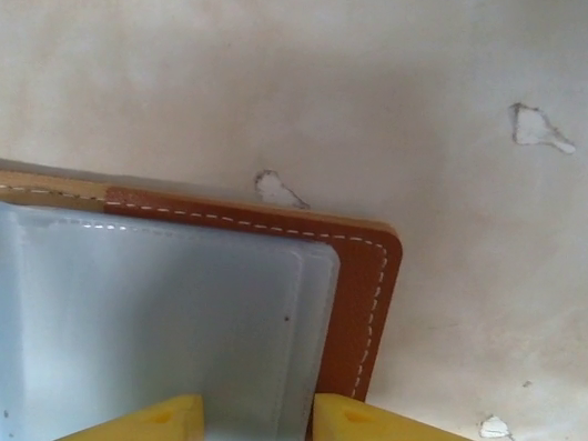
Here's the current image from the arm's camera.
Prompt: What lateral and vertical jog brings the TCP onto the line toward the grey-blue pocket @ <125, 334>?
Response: 1.1 in left, 0.7 in up

